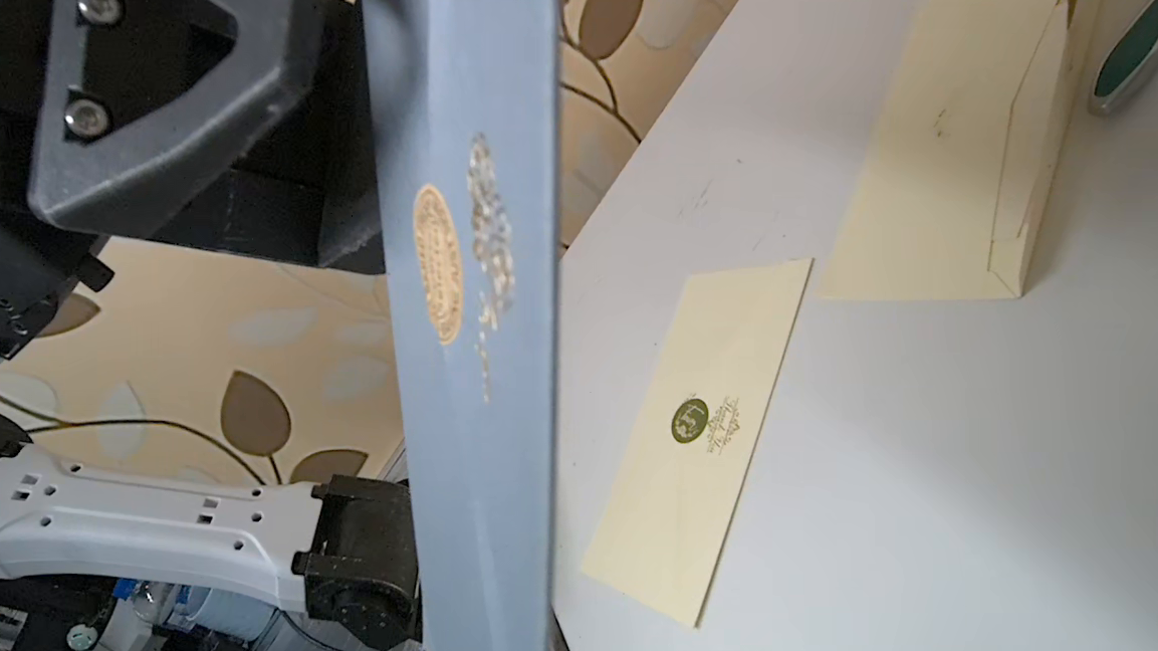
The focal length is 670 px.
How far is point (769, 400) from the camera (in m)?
0.398
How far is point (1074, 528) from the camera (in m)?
0.255
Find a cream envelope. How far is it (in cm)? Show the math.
Position in the image: (692, 441)
Endpoints: (637, 598), (757, 267)
Size in pixels = sqrt((757 - 637)^2 + (598 - 267)^2) = 352 px
Physical size ≈ 21.6 cm
Distance = focal length * physical size / size in pixels = 670 * 21.6 / 352 = 41.1 cm
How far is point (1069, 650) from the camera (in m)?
0.240
